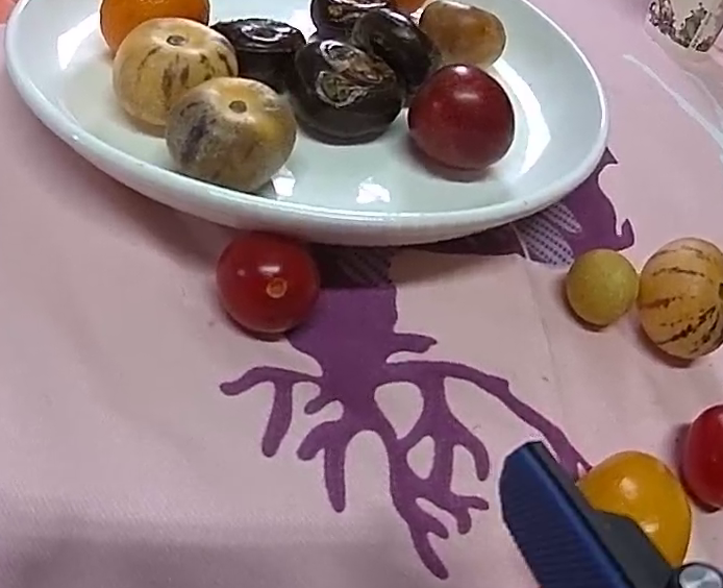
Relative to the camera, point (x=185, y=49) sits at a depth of 20 cm.
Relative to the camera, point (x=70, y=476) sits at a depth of 14 cm.
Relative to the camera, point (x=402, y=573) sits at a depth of 15 cm.
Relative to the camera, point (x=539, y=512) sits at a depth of 10 cm.
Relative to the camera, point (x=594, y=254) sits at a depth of 21 cm.
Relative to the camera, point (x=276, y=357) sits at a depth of 18 cm.
